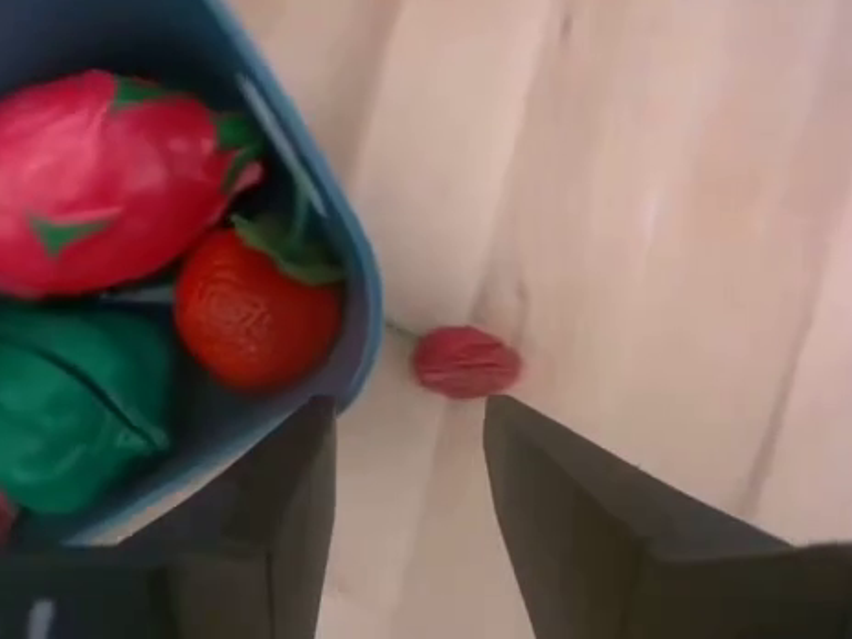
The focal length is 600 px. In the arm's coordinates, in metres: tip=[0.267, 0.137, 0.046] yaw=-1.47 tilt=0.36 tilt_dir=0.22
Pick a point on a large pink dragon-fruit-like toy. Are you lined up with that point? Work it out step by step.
Large pink dragon-fruit-like toy: pixel (81, 162)
Going straight down, the gripper lands at: (411, 376)
Gap right in the picture ≈ -0.069 m
Gap up in the picture ≈ 0.049 m
Picture right, in the arm's axes = (cos(yaw), sin(yaw)) = (cos(-1.47), sin(-1.47)) = (0.101, -0.995)
Picture up, in the arm's axes = (-sin(yaw), cos(yaw)) = (0.995, 0.101)
Move = gap right · picture right + gap up · picture up = -0.069 · (0.101, -0.995) + 0.049 · (0.995, 0.101) = (0.042, 0.074) m
Goal = tip + move = (0.267, 0.137) + (0.042, 0.074) = (0.309, 0.211) m
Length of the move = √(0.042² + 0.074²) = 0.085 m
Lined up (within 0.02 m)? 0.085 ≥ 0.02, so no
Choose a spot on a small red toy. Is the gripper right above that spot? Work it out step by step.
Small red toy: pixel (465, 362)
Going straight down, the gripper lands at: (411, 376)
Gap right in the picture ≈ 0.015 m
Gap up in the picture ≈ 0.005 m
Picture right, in the arm's axes = (cos(yaw), sin(yaw)) = (cos(-1.47), sin(-1.47)) = (0.101, -0.995)
Picture up, in the arm's axes = (-sin(yaw), cos(yaw)) = (0.995, 0.101)
Move = gap right · picture right + gap up · picture up = 0.015 · (0.101, -0.995) + 0.005 · (0.995, 0.101) = (0.006, -0.014) m
Goal = tip + move = (0.267, 0.137) + (0.006, -0.014) = (0.273, 0.123) m
Length of the move = √(0.006² + (-0.014)²) = 0.015 m
Lined up (within 0.02 m)? 0.015 < 0.02, so yes
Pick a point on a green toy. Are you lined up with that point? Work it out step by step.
Green toy: pixel (56, 401)
Going straight down, the gripper lands at: (411, 376)
Gap right in the picture ≈ -0.083 m
Gap up in the picture ≈ -0.002 m
Picture right, in the arm's axes = (cos(yaw), sin(yaw)) = (cos(-1.47), sin(-1.47)) = (0.101, -0.995)
Picture up, in the arm's axes = (-sin(yaw), cos(yaw)) = (0.995, 0.101)
Move = gap right · picture right + gap up · picture up = -0.083 · (0.101, -0.995) + (-0.002) · (0.995, 0.101) = (-0.010, 0.082) m
Goal = tip + move = (0.267, 0.137) + (-0.010, 0.082) = (0.257, 0.219) m
Length of the move = √((-0.010)² + 0.082²) = 0.083 m
Lined up (within 0.02 m)? 0.083 ≥ 0.02, so no
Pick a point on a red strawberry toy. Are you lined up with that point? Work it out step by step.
Red strawberry toy: pixel (256, 309)
Going straight down, the gripper lands at: (411, 376)
Gap right in the picture ≈ -0.036 m
Gap up in the picture ≈ 0.019 m
Picture right, in the arm's axes = (cos(yaw), sin(yaw)) = (cos(-1.47), sin(-1.47)) = (0.101, -0.995)
Picture up, in the arm's axes = (-sin(yaw), cos(yaw)) = (0.995, 0.101)
Move = gap right · picture right + gap up · picture up = -0.036 · (0.101, -0.995) + 0.019 · (0.995, 0.101) = (0.015, 0.038) m
Goal = tip + move = (0.267, 0.137) + (0.015, 0.038) = (0.282, 0.175) m
Length of the move = √(0.015² + 0.038²) = 0.041 m
Lined up (within 0.02 m)? 0.041 ≥ 0.02, so no
